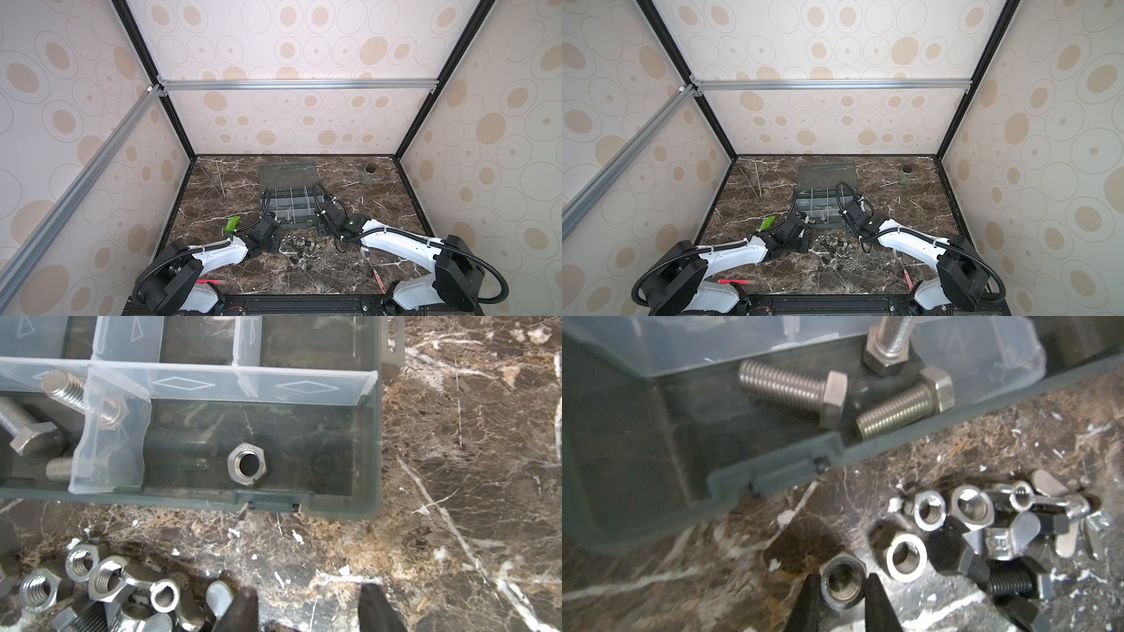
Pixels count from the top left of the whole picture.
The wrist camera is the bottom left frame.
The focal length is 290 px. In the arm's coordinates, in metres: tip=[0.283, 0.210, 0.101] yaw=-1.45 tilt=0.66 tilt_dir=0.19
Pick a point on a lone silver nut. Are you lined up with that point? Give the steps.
Lone silver nut: at (246, 465)
Going straight down, the gripper lands at: (315, 550)
Offset right in the picture ~ -0.044 m
Offset up in the picture ~ 0.052 m
Picture right, in the arm's axes = (cos(yaw), sin(yaw)) = (cos(-1.45), sin(-1.45)) = (0.121, -0.993)
Picture up, in the arm's axes = (-sin(yaw), cos(yaw)) = (0.993, 0.121)
Move = offset right * picture right + offset up * picture up = -0.044 * (0.121, -0.993) + 0.052 * (0.993, 0.121) = (0.046, 0.050) m
New position = tip + move = (0.283, 0.210) + (0.046, 0.050) = (0.329, 0.260) m
Length of the move = sqrt(0.046**2 + 0.050**2) = 0.068 m
Lined up (within 0.02 m)? 0.068 >= 0.02, so no
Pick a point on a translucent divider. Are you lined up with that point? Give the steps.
Translucent divider: at (110, 432)
Going straight down, the gripper lands at: (315, 550)
Offset right in the picture ~ -0.111 m
Offset up in the picture ~ 0.065 m
Picture right, in the arm's axes = (cos(yaw), sin(yaw)) = (cos(-1.45), sin(-1.45)) = (0.121, -0.993)
Picture up, in the arm's axes = (-sin(yaw), cos(yaw)) = (0.993, 0.121)
Move = offset right * picture right + offset up * picture up = -0.111 * (0.121, -0.993) + 0.065 * (0.993, 0.121) = (0.051, 0.118) m
New position = tip + move = (0.283, 0.210) + (0.051, 0.118) = (0.334, 0.328) m
Length of the move = sqrt(0.051**2 + 0.118**2) = 0.129 m
Lined up (within 0.02 m)? 0.129 >= 0.02, so no
